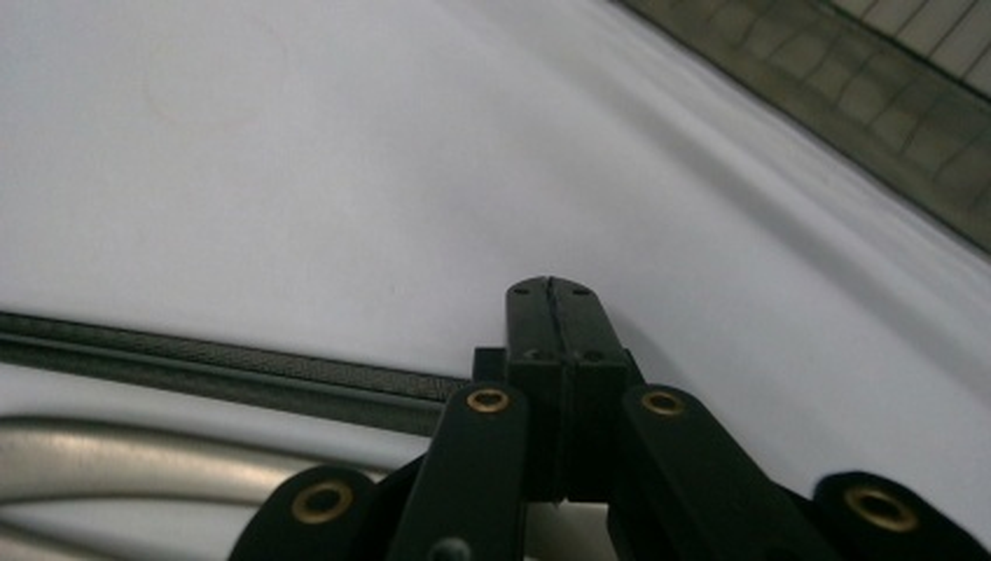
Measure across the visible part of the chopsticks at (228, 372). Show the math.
Real span ≈ 1.2 cm
Opposite edges: (224, 399), (233, 344)
Span in the image = √((233 - 224)² + (399 - 344)²) = 56 px
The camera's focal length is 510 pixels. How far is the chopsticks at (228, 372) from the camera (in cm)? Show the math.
Depth = focal length × real span / span in the image = 510 × 1.2 / 56 = 10.9 cm
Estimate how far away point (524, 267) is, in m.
0.12
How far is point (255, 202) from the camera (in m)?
0.13
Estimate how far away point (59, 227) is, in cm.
12.5
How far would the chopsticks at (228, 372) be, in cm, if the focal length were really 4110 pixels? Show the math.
Depth = focal length × real span / span in the image = 4110 × 1.2 / 56 = 88.1 cm
